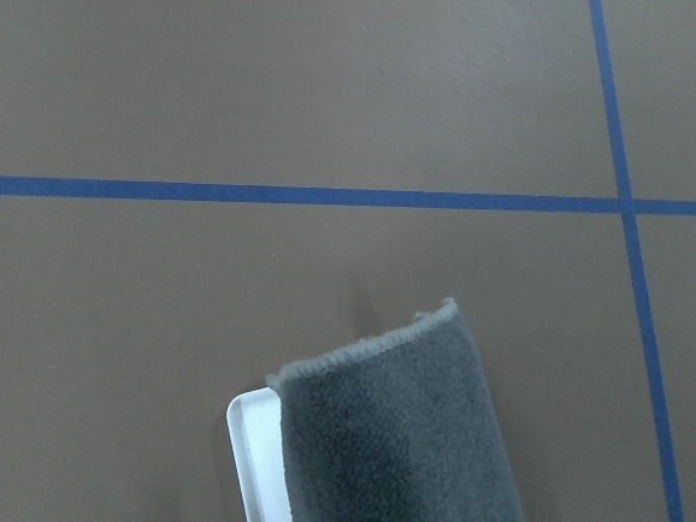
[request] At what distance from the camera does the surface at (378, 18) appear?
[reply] About 36cm.
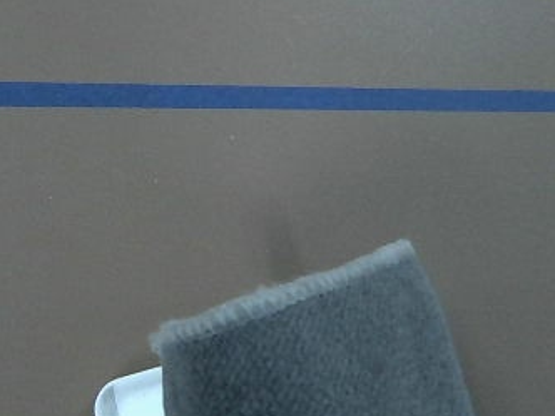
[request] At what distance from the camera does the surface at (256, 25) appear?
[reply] About 33cm.
